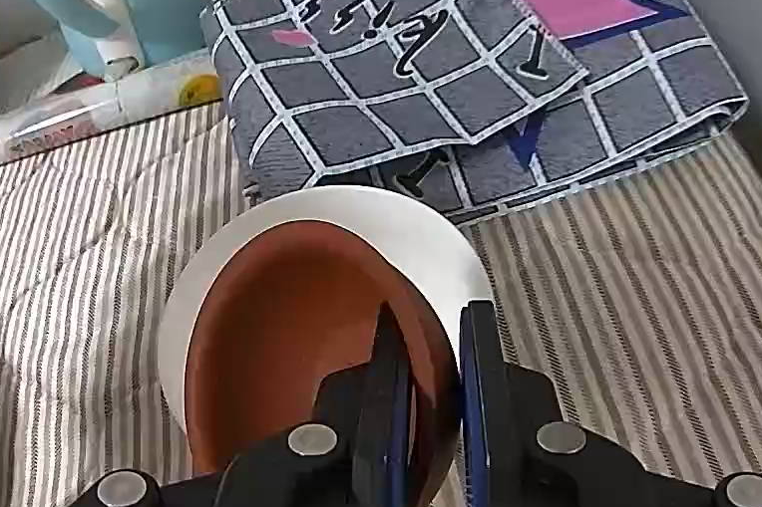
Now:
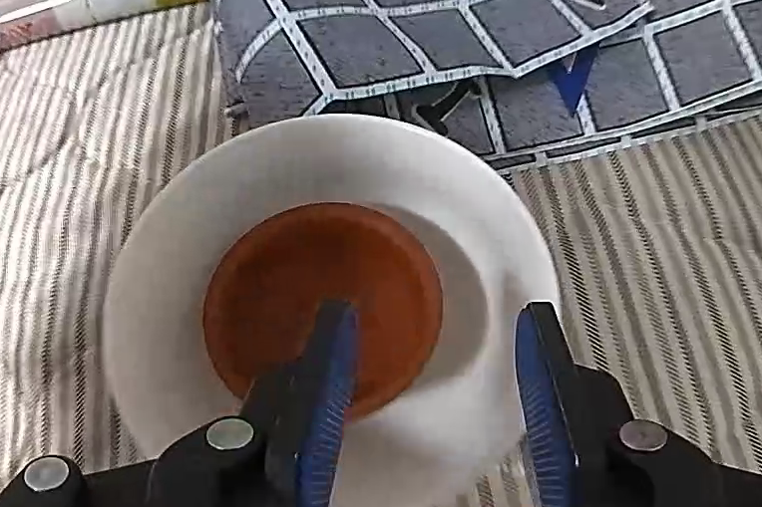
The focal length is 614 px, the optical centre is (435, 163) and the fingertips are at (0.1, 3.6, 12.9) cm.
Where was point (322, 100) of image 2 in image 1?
[315, 176]
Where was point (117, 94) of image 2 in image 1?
[152, 183]
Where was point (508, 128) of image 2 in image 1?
[473, 187]
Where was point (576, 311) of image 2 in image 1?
[536, 333]
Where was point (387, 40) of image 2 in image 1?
[365, 124]
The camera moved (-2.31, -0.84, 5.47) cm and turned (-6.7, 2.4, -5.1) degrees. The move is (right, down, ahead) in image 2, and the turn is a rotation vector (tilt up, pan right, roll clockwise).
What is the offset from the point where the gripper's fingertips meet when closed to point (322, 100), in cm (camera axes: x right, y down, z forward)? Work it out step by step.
In image 1: (315, 176)
Lens distortion: small
Without the rotation = (315, 176) rotated by (6.7, -2.4, 5.1) degrees = (290, 92)
Shift in x = 290 - 322 = -32 px
Pixels from centre = 290 - 435 = -145 px
Depth = (focal length × move right - pixels from centre × move ahead) / shift = (614 × (-2.31) - (-145) × 5.47) / (-32) = (-1418.34 - (-793.15)) / (-32) = -625.19 / (-32) = 19.5 cm
Right of the camera = (x - centre x) × depth / focal length = (322 - 435) × 19.5 / 614 = -3.6 cm
Down from the camera = (y - centre y) × depth / focal length = (100 - 163) × 19.5 / 614 = -2.0 cm
Offset = (right, down, depth) - fingertips = (-3.6, -2.0, 19.5) - (0.1, 3.6, 12.9) = (-3.7, -5.6, 6.6) cm
Between the fingers? no
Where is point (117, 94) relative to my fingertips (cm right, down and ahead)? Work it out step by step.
In image 1: (152, 183)
Lens distortion: too large to triangulate
Depth ≈ 27.9 cm
Right of the camera ≈ -16.1 cm
Down from the camera ≈ -3.5 cm
Offset = (right, down, depth) - fingertips = (-16.1, -3.5, 27.9) - (0.1, 3.6, 12.9) = (-16.2, -7.1, 15.0) cm
Between the fingers? no
